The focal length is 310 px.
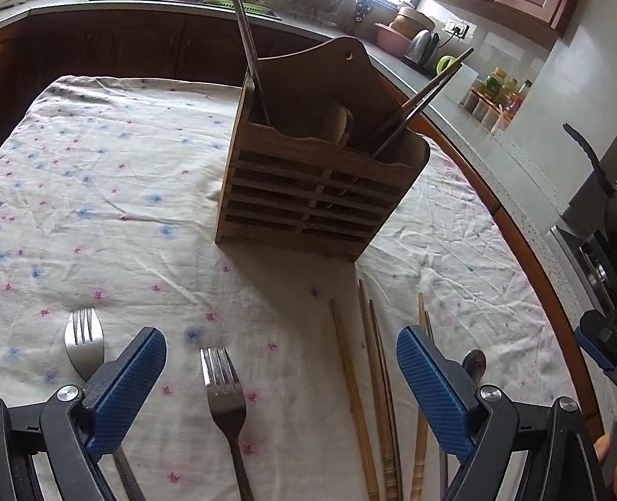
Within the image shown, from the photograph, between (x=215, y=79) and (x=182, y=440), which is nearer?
(x=182, y=440)

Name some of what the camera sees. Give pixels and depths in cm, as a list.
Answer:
- desk [101, 195]: 24.5 cm
- fork [229, 410]: 16.9 cm

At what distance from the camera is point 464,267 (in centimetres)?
38.4

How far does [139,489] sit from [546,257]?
0.62 metres

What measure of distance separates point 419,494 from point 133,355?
0.23 meters

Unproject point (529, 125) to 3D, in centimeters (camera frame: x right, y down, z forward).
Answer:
(70.1, -37.8, 74.0)

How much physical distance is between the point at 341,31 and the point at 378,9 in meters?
0.34

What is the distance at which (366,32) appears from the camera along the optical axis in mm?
1375

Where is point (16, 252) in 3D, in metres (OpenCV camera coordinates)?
(-0.238, 0.004, 0.173)

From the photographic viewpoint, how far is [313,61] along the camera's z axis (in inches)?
8.41

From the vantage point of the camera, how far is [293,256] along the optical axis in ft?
0.94

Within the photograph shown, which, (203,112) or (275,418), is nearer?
(275,418)

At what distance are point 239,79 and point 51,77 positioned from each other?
840 millimetres

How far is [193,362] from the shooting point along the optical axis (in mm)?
191

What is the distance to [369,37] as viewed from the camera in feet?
4.60

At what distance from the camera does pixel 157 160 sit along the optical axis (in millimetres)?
303

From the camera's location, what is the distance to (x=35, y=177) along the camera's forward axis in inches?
8.82

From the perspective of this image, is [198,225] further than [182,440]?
Yes
